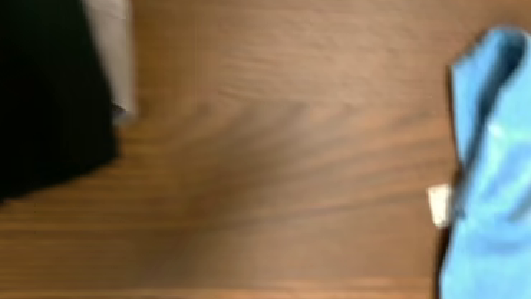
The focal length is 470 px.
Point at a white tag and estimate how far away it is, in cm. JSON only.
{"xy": [439, 191], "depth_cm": 32.4}
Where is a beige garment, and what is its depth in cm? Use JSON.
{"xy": [119, 51], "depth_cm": 20.8}
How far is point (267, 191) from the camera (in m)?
0.305
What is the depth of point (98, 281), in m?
0.298
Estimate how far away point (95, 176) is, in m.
0.286
